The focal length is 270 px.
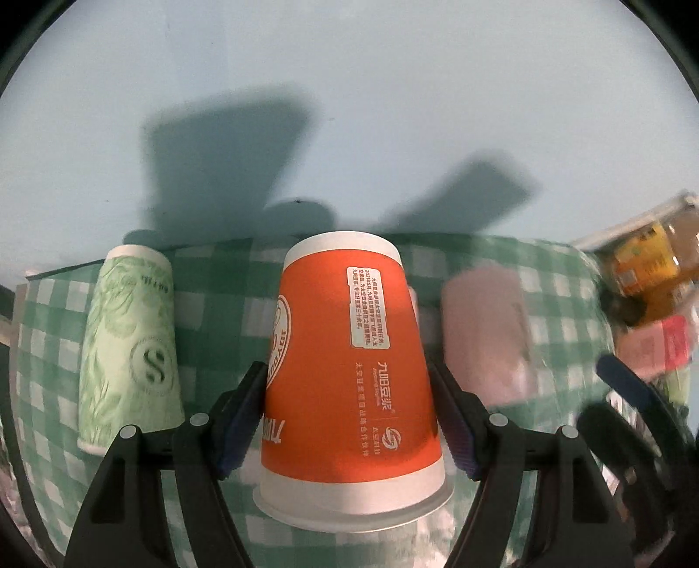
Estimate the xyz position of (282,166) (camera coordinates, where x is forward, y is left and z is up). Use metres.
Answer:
(0.140, 0.038, 0.074)

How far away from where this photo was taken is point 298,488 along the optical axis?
0.07 metres

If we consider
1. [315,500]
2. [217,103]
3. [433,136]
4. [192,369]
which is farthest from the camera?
[192,369]

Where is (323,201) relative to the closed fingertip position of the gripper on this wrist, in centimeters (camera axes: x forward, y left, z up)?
(5.0, 1.7, 10.0)

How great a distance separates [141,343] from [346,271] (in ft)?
0.40

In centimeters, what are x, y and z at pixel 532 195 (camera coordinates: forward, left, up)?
(18.1, -16.0, 8.6)

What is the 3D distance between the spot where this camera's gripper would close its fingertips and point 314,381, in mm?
44

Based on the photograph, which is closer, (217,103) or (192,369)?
(217,103)

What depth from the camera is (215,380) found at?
0.17m

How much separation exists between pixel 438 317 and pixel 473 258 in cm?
7.9

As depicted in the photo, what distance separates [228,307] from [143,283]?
7.3 cm

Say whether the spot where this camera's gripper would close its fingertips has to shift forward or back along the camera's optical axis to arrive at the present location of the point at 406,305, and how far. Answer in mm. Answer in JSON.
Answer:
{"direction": "back", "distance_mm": 18}

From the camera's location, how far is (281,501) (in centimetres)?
6.7

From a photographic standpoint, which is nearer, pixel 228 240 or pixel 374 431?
pixel 374 431

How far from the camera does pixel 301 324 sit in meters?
0.10

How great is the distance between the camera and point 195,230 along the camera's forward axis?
0.598ft

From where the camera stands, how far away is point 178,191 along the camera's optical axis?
13.8cm

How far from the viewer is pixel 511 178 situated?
16.3 cm

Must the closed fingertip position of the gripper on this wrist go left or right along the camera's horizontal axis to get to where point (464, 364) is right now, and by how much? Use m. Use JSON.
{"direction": "right", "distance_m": 0.082}

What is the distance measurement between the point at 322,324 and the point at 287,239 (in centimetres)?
13.8

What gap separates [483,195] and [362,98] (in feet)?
0.44

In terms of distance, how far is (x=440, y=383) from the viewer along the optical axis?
9.6cm

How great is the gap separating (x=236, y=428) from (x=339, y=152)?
14.2 cm

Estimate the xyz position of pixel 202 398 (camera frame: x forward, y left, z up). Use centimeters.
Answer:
(16.9, 10.8, -7.7)

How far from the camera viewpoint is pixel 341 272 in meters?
0.11

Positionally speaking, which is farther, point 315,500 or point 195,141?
point 195,141

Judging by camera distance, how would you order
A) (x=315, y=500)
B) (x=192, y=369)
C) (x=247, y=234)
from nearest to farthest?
(x=315, y=500) → (x=192, y=369) → (x=247, y=234)
